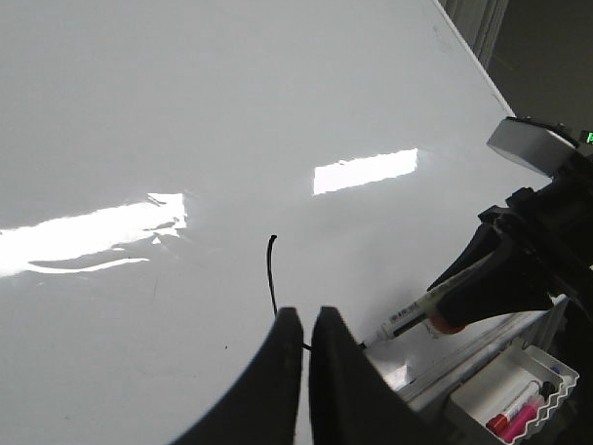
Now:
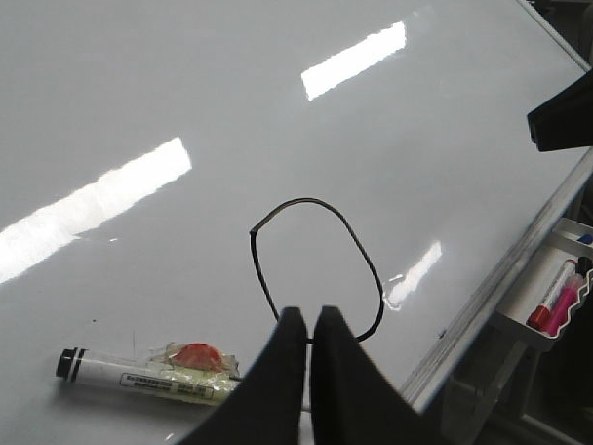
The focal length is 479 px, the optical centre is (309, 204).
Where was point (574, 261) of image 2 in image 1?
[539, 383]
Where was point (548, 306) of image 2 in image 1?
[508, 416]
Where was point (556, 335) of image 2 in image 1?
[511, 442]
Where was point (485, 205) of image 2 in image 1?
hidden
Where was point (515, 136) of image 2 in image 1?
hidden
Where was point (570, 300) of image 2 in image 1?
[529, 415]
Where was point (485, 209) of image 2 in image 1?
hidden
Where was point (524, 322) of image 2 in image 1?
[483, 424]
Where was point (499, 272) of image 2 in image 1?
[473, 347]
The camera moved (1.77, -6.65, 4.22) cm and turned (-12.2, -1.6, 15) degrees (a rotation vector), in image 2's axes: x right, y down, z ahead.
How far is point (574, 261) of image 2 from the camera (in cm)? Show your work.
In image 1: (539, 383)
Lens distortion: small
With the camera's turn undone = (539, 383) rotated by (12.2, 1.6, -15) degrees = (570, 212)
Parallax in y = 212 - 261 = -49 px
Pixels from centre = 212 - 204 = 8 px
Depth = (focal length * move down - pixels from centre * move ahead) / parallax = (479 * (-6.65) - 8 * 4.22) / (-49) = (-3185.35 - 33.76) / (-49) = -3219.11 / (-49) = 65.7 cm
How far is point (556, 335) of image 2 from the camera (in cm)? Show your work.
In image 1: (511, 442)
Lens distortion: small
With the camera's turn undone = (511, 442) rotated by (12.2, 1.6, -15) degrees = (552, 272)
Parallax in y = 272 - 335 = -63 px
Pixels from centre = 272 - 204 = 68 px
Depth = (focal length * move down - pixels from centre * move ahead) / parallax = (479 * (-6.65) - 68 * 4.22) / (-63) = (-3185.35 - 286.96) / (-63) = -3472.31 / (-63) = 55.1 cm
